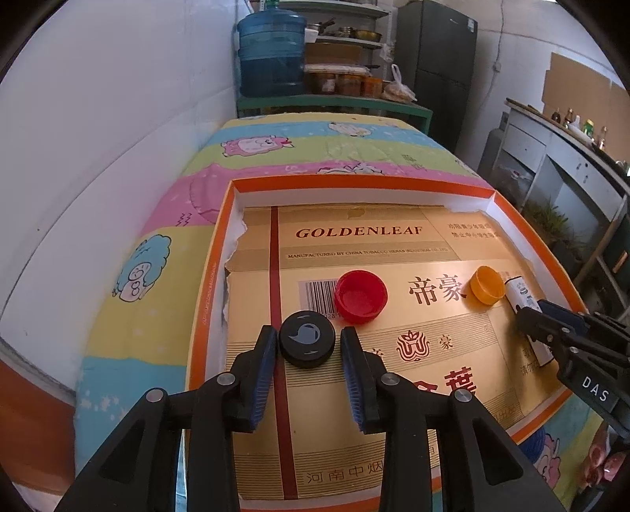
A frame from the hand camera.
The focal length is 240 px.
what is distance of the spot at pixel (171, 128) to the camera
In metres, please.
The range from the camera to the spot at pixel (171, 128) is 0.262 metres.
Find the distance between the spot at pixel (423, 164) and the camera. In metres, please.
The spot at pixel (423, 164) has a depth from the camera of 0.330 metres.
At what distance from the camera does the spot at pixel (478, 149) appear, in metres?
Relative to the camera, the spot at pixel (478, 149) sits at a depth of 1.595 metres.
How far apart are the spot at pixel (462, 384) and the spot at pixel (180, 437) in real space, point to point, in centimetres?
The actual distance between the spot at pixel (462, 384) and the spot at pixel (180, 437) is close to 14.5 centimetres.
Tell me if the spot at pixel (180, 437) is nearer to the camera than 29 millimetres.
no
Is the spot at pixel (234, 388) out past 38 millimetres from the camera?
yes
